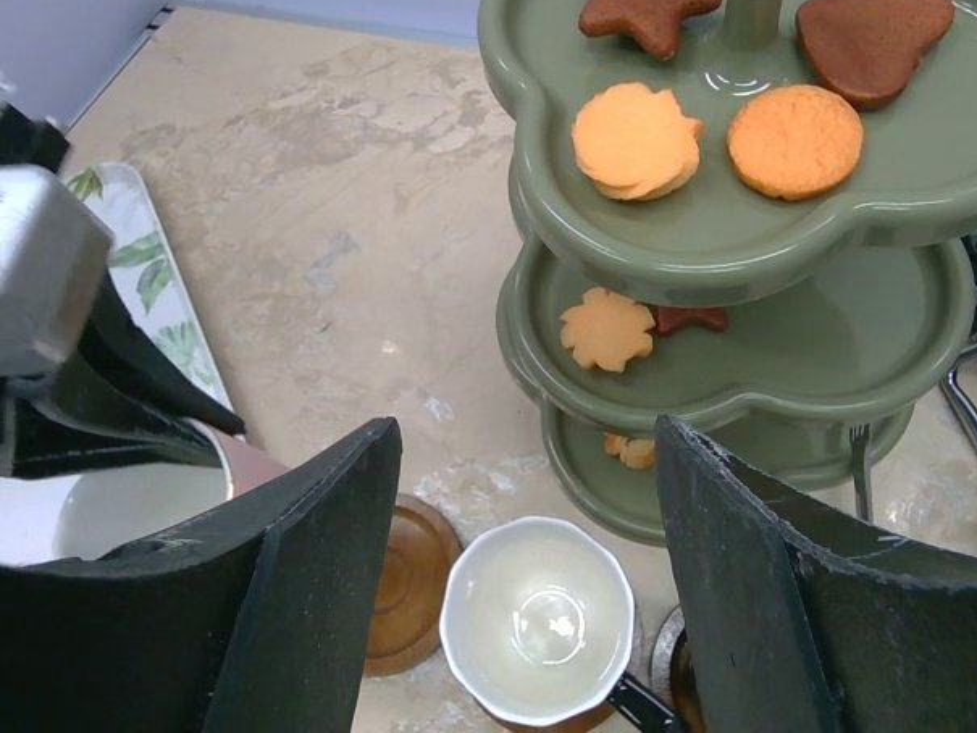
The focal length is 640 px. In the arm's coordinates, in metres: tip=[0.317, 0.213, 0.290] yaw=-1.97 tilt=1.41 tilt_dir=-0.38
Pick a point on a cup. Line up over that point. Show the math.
Cup: at (536, 624)
Where the gripper would land: (572, 571)
Offset right in the image ≈ -0.018 m
Offset up in the image ≈ -0.021 m
Image right, in the arm's axes = (cos(yaw), sin(yaw)) = (cos(-1.97), sin(-1.97)) = (-0.389, -0.921)
Image up, in the arm's axes = (-sin(yaw), cos(yaw)) = (0.921, -0.389)
Move = offset right * image right + offset up * image up = -0.018 * (-0.389, -0.921) + (-0.021) * (0.921, -0.389) = (-0.012, 0.025) m
Target = tip + move = (0.317, 0.213) + (-0.012, 0.025) = (0.305, 0.238) m
Length of the move = sqrt((-0.012)^2 + 0.025^2) = 0.028 m
Lined up already (within 0.02 m)? 0.028 >= 0.02, so no
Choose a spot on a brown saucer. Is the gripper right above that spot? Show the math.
Brown saucer: at (425, 548)
Where the gripper would land: (572, 571)
Offset right in the image ≈ -0.099 m
Offset up in the image ≈ 0.036 m
Image right, in the arm's axes = (cos(yaw), sin(yaw)) = (cos(-1.97), sin(-1.97)) = (-0.389, -0.921)
Image up, in the arm's axes = (-sin(yaw), cos(yaw)) = (0.921, -0.389)
Move = offset right * image right + offset up * image up = -0.099 * (-0.389, -0.921) + 0.036 * (0.921, -0.389) = (0.072, 0.077) m
Target = tip + move = (0.317, 0.213) + (0.072, 0.077) = (0.389, 0.290) m
Length of the move = sqrt(0.072^2 + 0.077^2) = 0.105 m
Lined up (within 0.02 m)? 0.105 >= 0.02, so no
